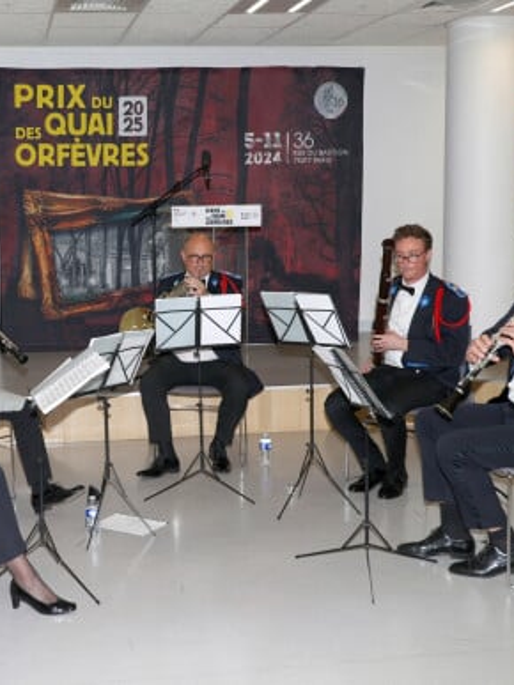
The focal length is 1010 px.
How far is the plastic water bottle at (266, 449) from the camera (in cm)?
595.5
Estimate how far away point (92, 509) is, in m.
4.641
